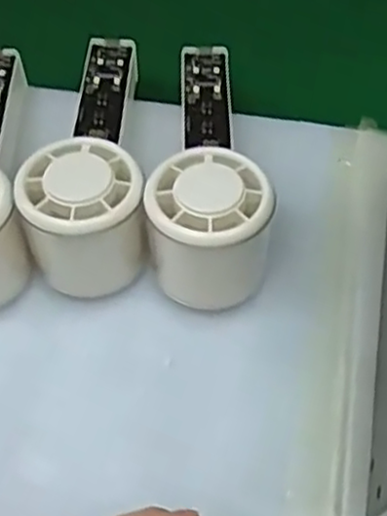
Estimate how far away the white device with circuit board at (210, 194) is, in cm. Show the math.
Endpoints: (210, 46), (208, 311)
Physical size: about 13.3 cm
Size in the image = sqrt((210 - 208)^2 + (311 - 46)^2) = 265 px
Focal length: about 710 px
Depth = focal length * physical size / size in the image = 710 * 13.3 / 265 = 35.6 cm
